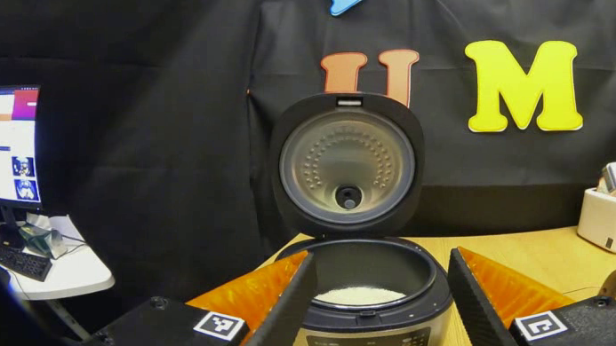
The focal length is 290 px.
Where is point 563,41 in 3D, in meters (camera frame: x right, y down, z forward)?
(0.636, -0.378, 0.420)

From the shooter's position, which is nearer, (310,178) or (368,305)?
(368,305)

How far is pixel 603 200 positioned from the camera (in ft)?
1.20

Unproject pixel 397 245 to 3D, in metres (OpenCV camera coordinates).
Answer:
(0.115, 0.115, 0.359)

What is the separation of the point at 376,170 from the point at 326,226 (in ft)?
0.38

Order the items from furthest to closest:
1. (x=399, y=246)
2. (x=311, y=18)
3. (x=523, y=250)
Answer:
(x=311, y=18)
(x=523, y=250)
(x=399, y=246)

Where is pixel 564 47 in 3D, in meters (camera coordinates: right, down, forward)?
(0.634, -0.356, 0.422)

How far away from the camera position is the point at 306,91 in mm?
836

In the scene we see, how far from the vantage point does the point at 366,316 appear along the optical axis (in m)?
0.22

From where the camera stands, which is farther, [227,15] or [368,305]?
[227,15]

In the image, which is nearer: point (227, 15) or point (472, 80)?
point (472, 80)

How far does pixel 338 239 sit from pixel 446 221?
45.7cm

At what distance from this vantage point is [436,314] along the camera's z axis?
0.688ft

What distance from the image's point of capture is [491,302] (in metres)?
0.08

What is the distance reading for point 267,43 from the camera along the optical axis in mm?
890

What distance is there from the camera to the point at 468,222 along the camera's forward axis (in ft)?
2.20

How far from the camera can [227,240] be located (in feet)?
3.17

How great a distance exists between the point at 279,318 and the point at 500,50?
0.78 meters

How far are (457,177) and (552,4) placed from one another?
64.3cm

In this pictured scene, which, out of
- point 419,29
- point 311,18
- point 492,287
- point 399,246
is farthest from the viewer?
point 311,18

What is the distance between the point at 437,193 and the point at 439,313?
543mm

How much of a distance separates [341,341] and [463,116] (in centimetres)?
65.0

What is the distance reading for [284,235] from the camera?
990 mm
